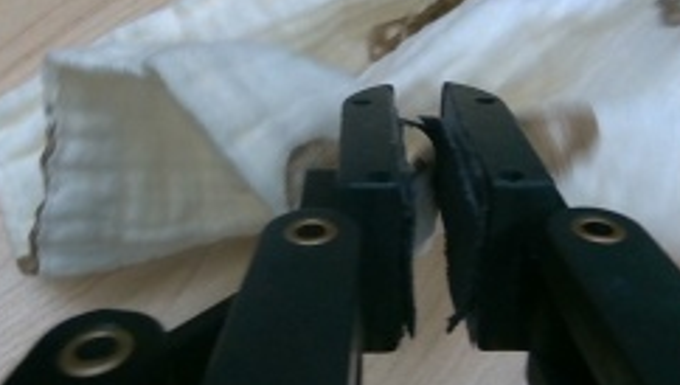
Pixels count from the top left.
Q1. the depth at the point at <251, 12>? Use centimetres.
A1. I'd estimate 16.6 cm.

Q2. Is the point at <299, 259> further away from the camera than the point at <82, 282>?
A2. nope

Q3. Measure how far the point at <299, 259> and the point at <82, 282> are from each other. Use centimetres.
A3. About 11.7 cm, straight-line.

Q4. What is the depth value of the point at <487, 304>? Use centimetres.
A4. 7.8 cm from the camera.

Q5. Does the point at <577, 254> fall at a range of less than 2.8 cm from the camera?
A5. nope

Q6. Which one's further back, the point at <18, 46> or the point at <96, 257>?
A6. The more distant is the point at <18, 46>.

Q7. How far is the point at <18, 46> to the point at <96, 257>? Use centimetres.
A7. About 8.0 cm.

